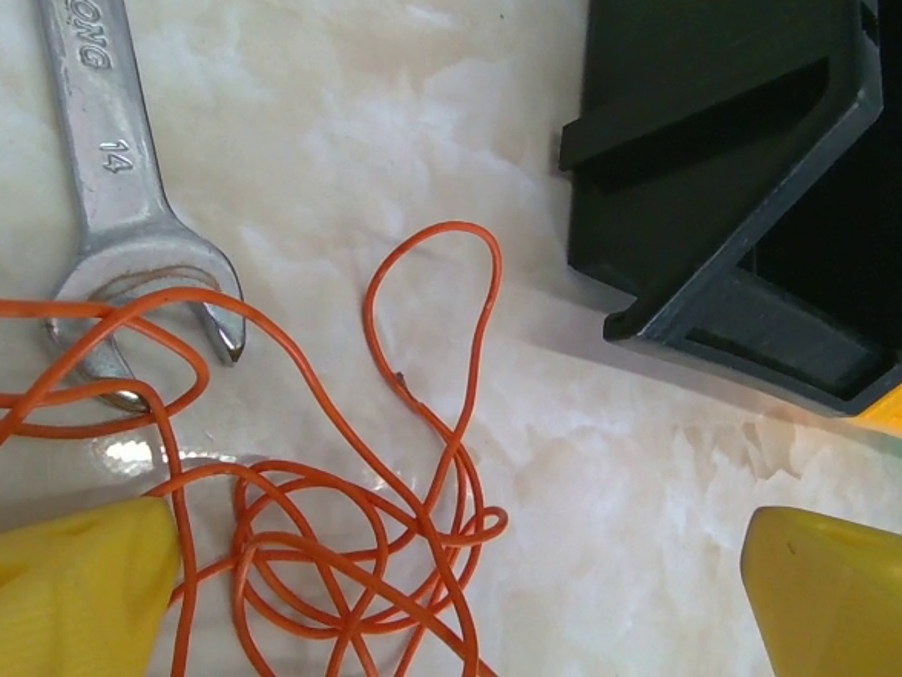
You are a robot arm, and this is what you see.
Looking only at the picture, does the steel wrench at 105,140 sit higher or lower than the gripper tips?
higher
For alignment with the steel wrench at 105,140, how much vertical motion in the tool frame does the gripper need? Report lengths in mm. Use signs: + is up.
54
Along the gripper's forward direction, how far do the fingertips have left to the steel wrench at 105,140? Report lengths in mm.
32
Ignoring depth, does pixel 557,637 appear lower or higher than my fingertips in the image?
lower
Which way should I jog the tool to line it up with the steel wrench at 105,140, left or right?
left
